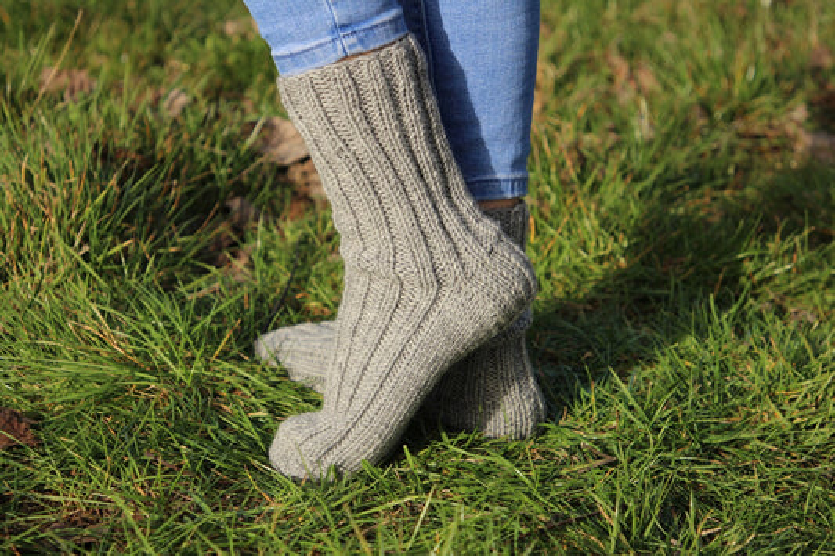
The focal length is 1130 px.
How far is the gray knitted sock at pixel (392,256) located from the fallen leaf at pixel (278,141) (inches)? 16.8
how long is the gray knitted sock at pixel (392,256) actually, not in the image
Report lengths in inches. 11.8
